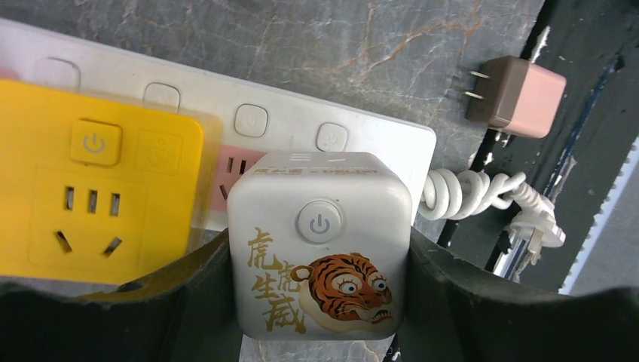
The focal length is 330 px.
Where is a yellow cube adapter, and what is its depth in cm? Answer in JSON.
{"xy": [102, 158], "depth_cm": 9.6}
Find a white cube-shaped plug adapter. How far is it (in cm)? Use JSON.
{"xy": [320, 220], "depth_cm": 9.6}
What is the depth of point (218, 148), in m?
0.158
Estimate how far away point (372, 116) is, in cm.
17.8
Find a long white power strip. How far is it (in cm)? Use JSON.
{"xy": [276, 120], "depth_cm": 16.3}
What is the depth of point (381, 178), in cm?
9.8
